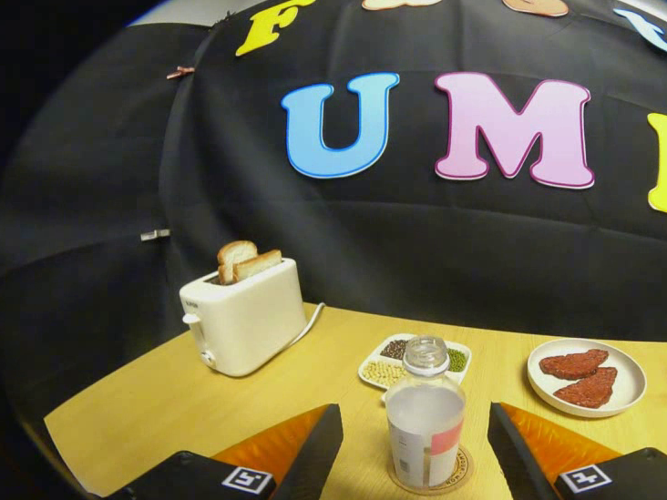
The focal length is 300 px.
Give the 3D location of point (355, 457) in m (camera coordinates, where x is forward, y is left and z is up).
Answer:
(0.245, -0.005, -0.249)

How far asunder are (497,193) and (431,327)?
343mm

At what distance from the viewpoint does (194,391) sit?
1.338 feet

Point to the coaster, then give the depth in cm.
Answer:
(459,477), 17.8 cm

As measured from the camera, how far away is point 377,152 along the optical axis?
0.639m

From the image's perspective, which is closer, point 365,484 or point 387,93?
point 365,484

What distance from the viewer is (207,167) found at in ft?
3.020

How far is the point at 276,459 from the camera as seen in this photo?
0.084 m

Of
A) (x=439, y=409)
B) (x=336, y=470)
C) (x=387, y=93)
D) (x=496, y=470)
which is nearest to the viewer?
(x=439, y=409)

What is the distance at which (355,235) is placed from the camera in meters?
0.702

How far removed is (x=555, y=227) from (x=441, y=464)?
1.818 ft

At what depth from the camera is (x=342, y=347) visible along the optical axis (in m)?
0.504

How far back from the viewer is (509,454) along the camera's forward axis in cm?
7.5

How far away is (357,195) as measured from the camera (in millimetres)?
681

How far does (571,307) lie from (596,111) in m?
0.522

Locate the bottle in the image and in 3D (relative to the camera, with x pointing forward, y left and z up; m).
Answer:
[425, 430], at (0.145, -0.050, -0.127)

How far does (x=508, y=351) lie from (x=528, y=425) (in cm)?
39.8

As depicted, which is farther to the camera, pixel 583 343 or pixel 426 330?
pixel 426 330

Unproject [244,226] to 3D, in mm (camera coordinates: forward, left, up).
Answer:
(870, 270, 85)
